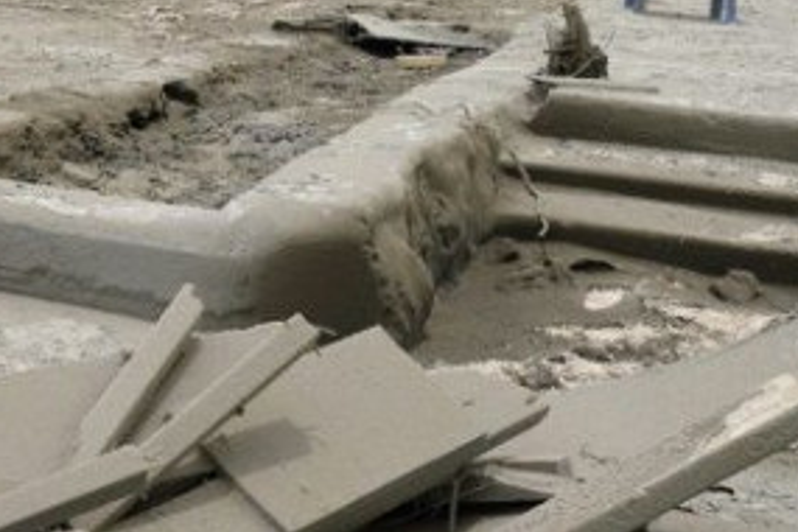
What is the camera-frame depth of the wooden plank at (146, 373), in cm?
248.0
